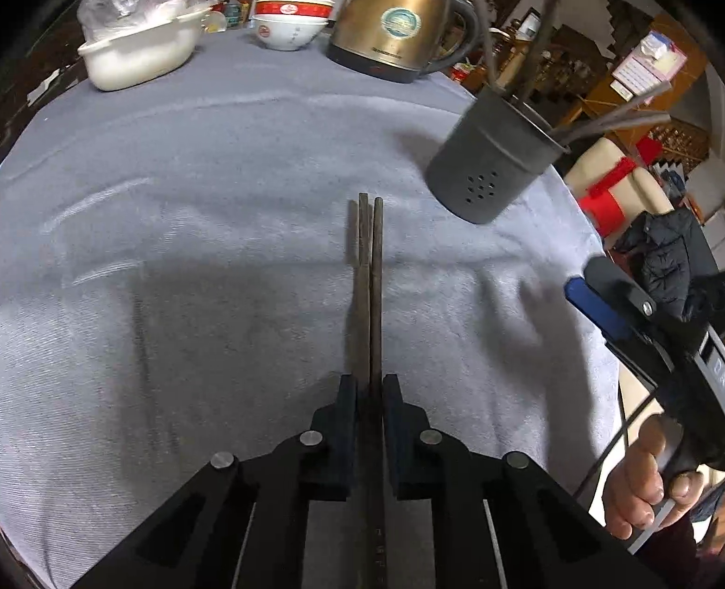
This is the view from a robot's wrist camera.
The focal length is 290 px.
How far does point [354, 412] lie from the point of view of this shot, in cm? 8.7 cm
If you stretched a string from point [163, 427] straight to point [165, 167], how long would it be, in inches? 5.5 in
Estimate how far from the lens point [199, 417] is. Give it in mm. 85 mm
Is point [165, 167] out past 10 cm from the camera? yes
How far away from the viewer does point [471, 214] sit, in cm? 18.4 cm
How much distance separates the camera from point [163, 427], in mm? 77 mm
